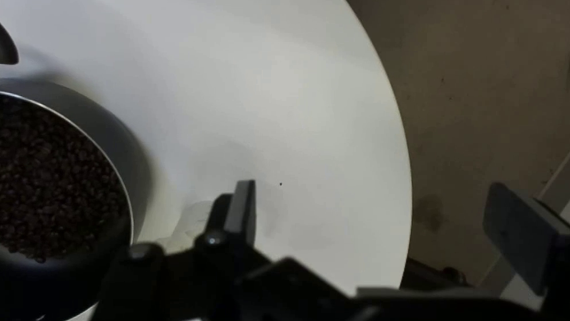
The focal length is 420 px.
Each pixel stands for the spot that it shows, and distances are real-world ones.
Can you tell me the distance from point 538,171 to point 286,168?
131.2cm

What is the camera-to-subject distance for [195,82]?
1.532 feet

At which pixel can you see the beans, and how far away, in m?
(36,176), 0.475 m

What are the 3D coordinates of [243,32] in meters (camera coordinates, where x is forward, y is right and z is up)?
(0.453, -0.045, 0.139)

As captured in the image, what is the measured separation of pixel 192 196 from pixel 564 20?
1.38m

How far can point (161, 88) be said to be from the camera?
0.47 m

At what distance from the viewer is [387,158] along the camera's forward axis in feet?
1.69

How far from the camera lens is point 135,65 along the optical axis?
456 mm

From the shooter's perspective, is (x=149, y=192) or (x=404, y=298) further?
(x=149, y=192)

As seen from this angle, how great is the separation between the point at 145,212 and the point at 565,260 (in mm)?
473

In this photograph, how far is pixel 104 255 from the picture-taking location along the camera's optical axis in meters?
0.50

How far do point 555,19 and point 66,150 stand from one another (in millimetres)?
1460

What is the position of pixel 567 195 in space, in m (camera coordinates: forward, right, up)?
(1.430, 0.964, -0.119)

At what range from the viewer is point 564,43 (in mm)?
1344

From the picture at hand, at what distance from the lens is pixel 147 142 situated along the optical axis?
0.48m

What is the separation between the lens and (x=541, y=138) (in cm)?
143.6

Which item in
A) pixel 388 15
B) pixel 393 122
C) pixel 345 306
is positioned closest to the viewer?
pixel 345 306
